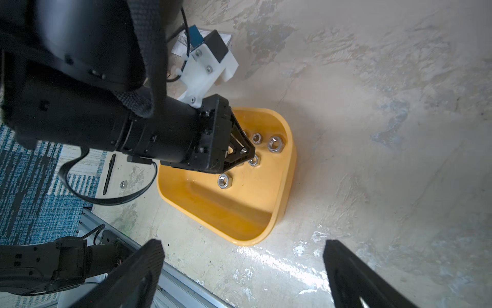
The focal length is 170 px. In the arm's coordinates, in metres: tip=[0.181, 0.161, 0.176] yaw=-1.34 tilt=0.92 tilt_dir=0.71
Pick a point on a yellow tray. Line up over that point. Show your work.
Yellow tray: at (241, 211)
Where the gripper would land: (309, 230)
Gap right in the image ~ -0.105 m
Gap up in the image ~ 0.024 m
Image right, in the arm's axes = (cos(yaw), sin(yaw)) = (cos(-1.34), sin(-1.34)) = (0.229, -0.973)
Image up, in the arm's axes = (-sin(yaw), cos(yaw)) = (0.973, 0.229)
Move = gap right * image right + gap up * image up = -0.105 * (0.229, -0.973) + 0.024 * (0.973, 0.229) = (-0.001, 0.108) m
Target = tip + move = (0.181, 0.161) + (-0.001, 0.108) = (0.180, 0.269) m
Distance to move = sqrt((-0.001)**2 + 0.108**2) = 0.108 m
Lined up already (within 0.02 m)? 0.108 >= 0.02, so no
